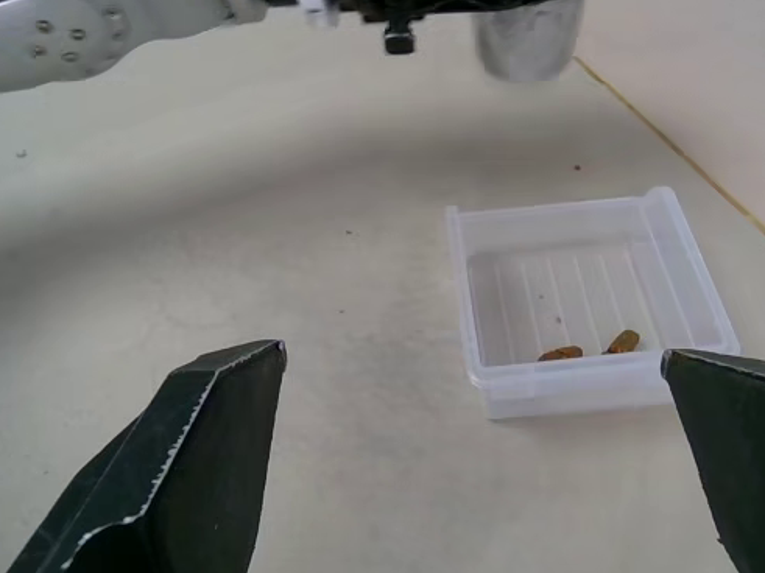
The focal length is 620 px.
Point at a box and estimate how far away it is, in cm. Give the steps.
Position in the image: (557, 274)
Edges: (461, 315), (715, 290)
Apparent size = sqrt((715 - 461)**2 + (315 - 290)**2) = 255 px
True size ~ 10.8 cm
Depth = focal length * true size / apparent size = 620 * 10.8 / 255 = 26.3 cm
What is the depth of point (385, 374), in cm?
25.7
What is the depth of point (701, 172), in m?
0.316
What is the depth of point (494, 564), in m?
0.210
